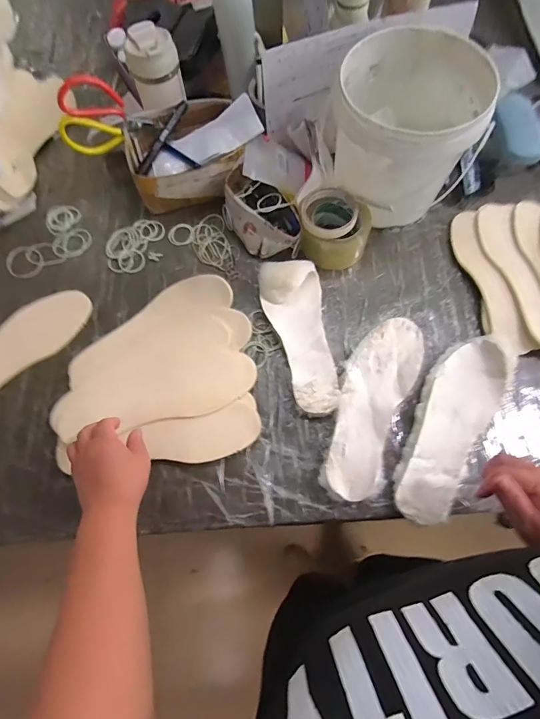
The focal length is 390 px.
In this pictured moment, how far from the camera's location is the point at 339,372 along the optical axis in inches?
22.54

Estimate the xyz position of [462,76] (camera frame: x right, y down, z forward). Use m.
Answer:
(0.271, -0.400, 0.552)

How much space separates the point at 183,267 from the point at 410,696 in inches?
23.65

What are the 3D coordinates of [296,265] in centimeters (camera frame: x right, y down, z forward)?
(4.1, -14.4, 60.2)

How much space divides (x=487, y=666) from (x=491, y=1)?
3.834 feet

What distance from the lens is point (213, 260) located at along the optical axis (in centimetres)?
65.6

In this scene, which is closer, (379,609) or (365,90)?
(379,609)

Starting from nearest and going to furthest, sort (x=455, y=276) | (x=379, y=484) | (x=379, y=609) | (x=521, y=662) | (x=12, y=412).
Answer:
(x=521, y=662)
(x=379, y=609)
(x=379, y=484)
(x=12, y=412)
(x=455, y=276)

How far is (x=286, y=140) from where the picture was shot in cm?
67.4

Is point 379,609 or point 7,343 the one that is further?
point 7,343

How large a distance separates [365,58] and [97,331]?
0.57m

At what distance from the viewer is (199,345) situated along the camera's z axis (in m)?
0.59

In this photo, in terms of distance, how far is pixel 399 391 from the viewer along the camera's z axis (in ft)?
1.83

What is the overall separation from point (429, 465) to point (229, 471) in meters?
0.27

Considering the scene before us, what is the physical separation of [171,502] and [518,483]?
407mm

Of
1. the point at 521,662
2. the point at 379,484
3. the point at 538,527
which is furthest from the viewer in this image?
the point at 379,484

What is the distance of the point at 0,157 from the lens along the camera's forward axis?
0.65 metres

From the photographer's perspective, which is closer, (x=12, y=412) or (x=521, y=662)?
(x=521, y=662)

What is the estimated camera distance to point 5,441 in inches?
21.78

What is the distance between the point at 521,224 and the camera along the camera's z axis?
0.63 metres

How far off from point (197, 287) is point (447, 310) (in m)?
0.39

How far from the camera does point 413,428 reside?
544 millimetres

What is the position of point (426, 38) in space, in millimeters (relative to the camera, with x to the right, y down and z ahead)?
(223, -458, 559)
